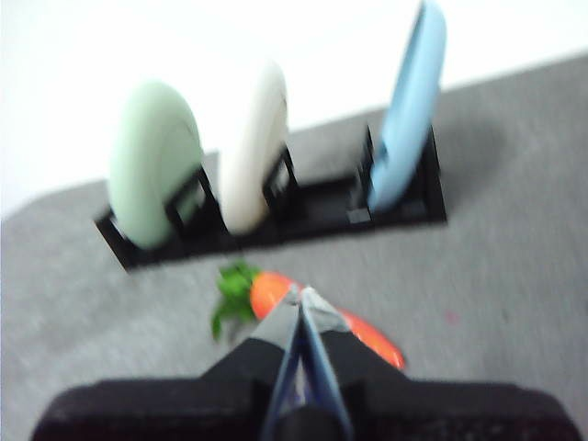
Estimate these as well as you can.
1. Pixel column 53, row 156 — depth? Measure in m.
I'd say 0.939 metres.
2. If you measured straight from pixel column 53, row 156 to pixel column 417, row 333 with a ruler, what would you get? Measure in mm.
roughly 929 millimetres
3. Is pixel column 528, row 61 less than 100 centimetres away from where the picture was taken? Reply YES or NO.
YES.
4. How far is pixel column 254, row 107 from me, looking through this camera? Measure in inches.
That's 15.5 inches.
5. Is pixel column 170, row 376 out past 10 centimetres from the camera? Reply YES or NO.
YES.
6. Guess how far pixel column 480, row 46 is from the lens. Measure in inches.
That's 26.8 inches.
